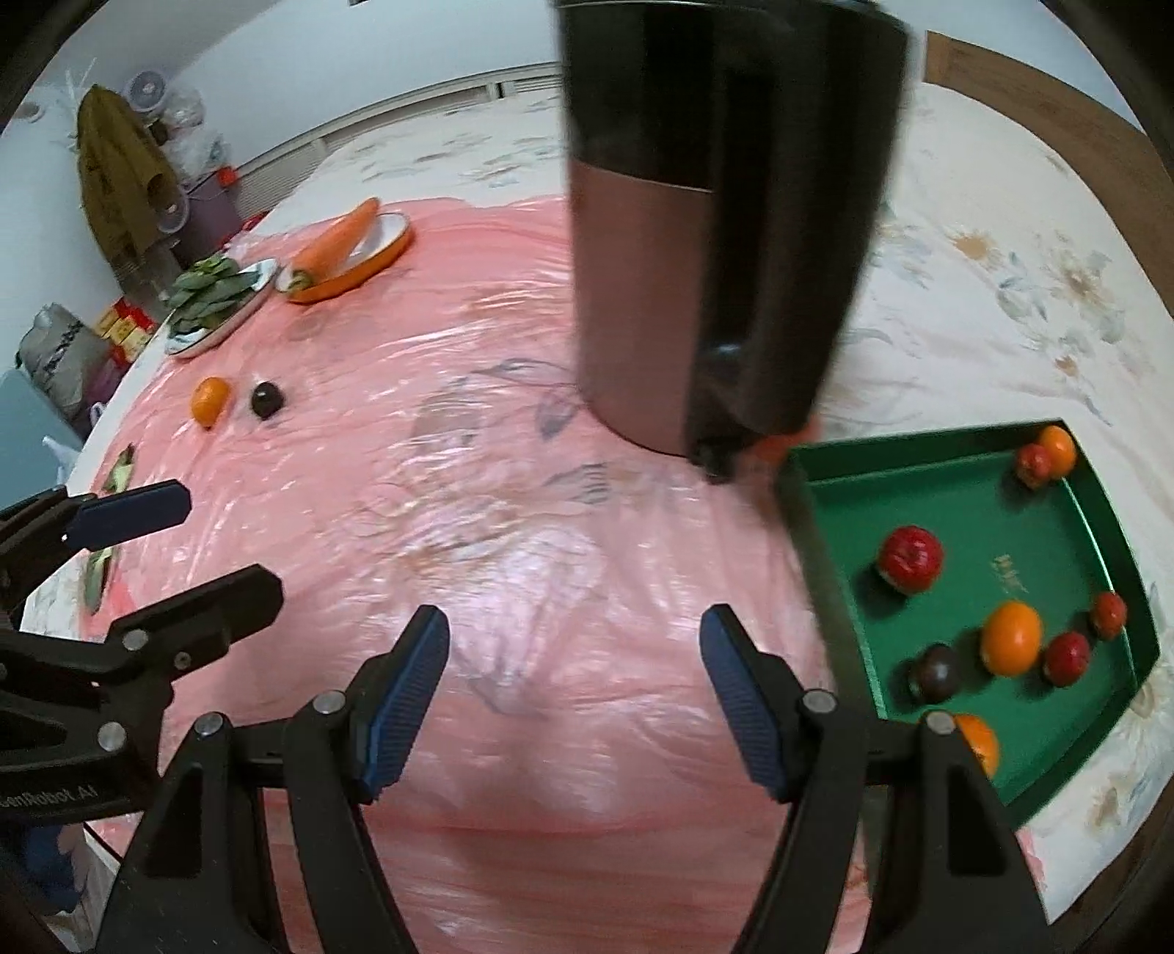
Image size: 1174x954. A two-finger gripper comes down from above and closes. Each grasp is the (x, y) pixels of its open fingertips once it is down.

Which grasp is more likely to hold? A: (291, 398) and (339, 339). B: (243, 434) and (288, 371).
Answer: B

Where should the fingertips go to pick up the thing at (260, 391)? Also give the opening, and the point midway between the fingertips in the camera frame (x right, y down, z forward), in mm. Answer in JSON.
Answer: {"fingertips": [[252, 420], [281, 384]], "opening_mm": 39, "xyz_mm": [-247, -73, 296]}

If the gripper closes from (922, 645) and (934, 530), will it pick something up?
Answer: No

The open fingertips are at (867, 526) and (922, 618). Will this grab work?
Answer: Yes

